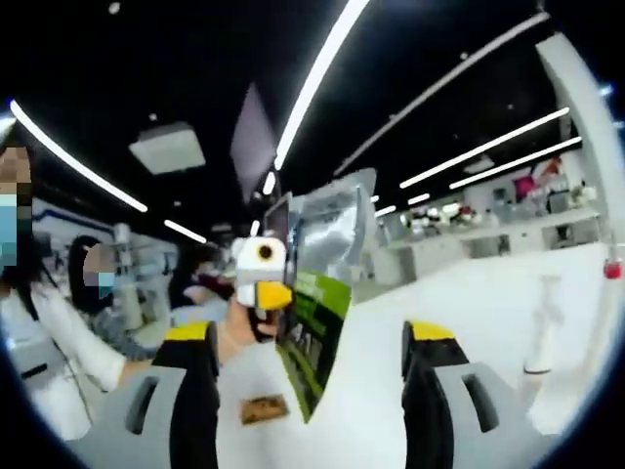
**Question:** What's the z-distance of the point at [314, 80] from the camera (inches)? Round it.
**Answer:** That's 66 in.

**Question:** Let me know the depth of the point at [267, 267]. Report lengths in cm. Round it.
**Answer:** Around 27 cm.

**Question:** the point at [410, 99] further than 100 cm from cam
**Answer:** Yep

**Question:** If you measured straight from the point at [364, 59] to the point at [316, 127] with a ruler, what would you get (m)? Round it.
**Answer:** Just about 1.53 m.

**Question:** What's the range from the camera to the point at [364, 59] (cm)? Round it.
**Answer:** It's about 171 cm away.

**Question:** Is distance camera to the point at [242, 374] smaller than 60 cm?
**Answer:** Yep

